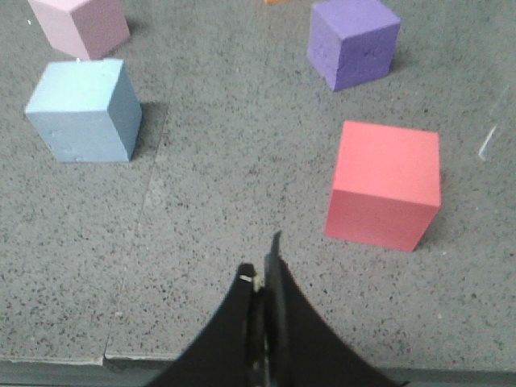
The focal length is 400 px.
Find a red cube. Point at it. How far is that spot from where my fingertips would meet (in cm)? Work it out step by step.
Where the fingertips would meet: at (265, 293), depth ≈ 11.7 cm
Red cube: at (385, 187), depth ≈ 23.7 cm
Ahead = object depth - fingertip depth = 23.7 - 11.7 = 12.0 cm
Right of the fingertips ≈ 7.5 cm
Down from the fingertips ≈ -3.0 cm
Distance = √(ahead² + right² + down²) = √(12.0² + 7.5² + (-3.0)²) = 14.5 cm
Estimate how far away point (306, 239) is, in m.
0.285
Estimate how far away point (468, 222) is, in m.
0.288
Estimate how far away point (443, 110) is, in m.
0.357
